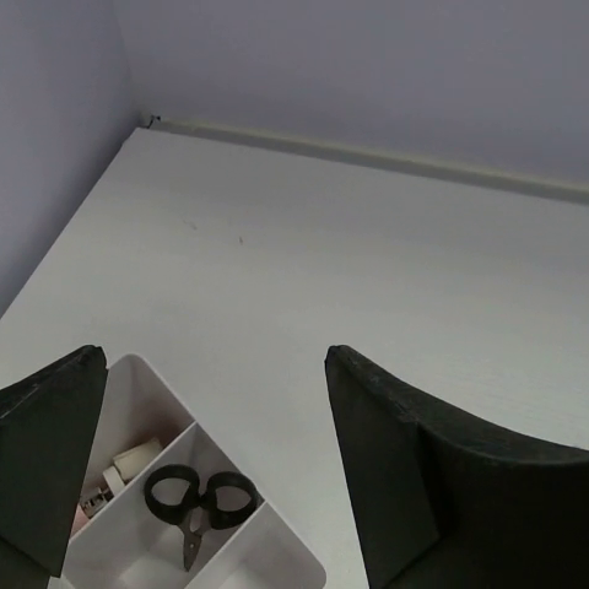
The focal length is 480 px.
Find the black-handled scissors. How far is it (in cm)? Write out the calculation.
Pixel: (177, 514)
Opposite edges: (166, 466), (222, 530)
Size in pixels = √((222 - 166)² + (530 - 466)²) = 85 px
True size ≈ 4.4 cm
Distance from the camera = focal length · true size / size in pixels = 480 · 4.4 / 85 = 24.8 cm
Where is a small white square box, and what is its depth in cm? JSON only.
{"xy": [131, 416], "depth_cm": 29.3}
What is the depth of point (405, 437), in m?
0.083
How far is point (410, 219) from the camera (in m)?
0.464
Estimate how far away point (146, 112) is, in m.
0.601
